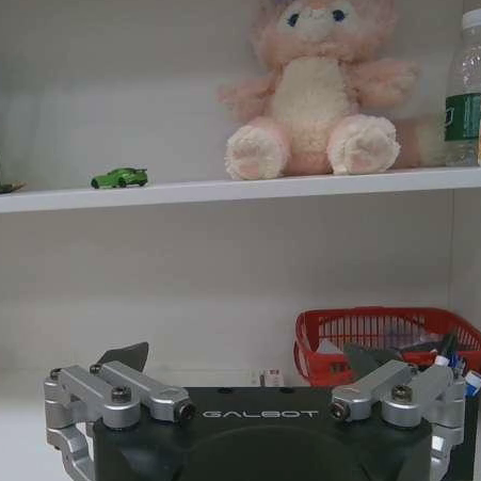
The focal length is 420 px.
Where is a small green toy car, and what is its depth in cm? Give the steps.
Location: (119, 179)
Edge pixels: (91, 179), (147, 176)
Apparent size = √((147 - 91)² + (179 - 176)²) = 56 px
Actual size ≈ 7.7 cm
Distance from the camera = focal length · actual size / apparent size = 420 · 7.7 / 56 = 57.8 cm
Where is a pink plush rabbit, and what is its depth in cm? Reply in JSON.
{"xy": [315, 82], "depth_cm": 53.0}
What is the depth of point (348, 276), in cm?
70.5
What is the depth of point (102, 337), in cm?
78.4
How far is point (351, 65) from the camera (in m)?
0.544
